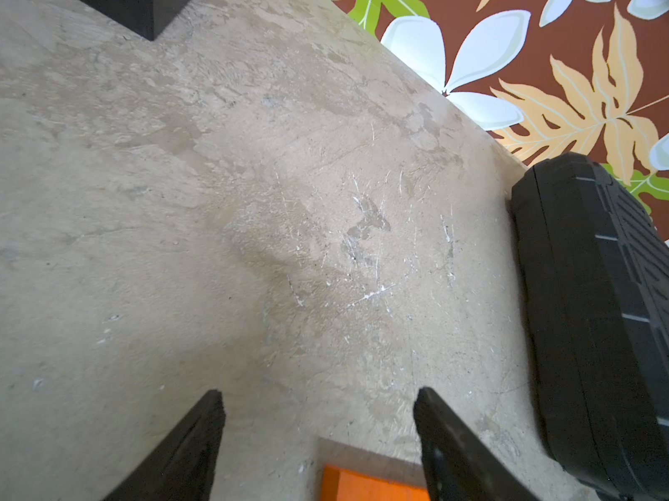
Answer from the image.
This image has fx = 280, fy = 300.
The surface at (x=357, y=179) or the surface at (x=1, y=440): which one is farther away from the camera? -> surface at (x=357, y=179)
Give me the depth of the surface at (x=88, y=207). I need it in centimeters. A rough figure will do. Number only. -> 13
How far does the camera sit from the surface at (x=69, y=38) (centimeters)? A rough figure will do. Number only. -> 15
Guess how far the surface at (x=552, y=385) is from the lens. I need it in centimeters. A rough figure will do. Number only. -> 22
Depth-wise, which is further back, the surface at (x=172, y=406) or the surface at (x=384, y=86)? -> surface at (x=384, y=86)
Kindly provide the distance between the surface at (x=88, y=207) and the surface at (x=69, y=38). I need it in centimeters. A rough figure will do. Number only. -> 10
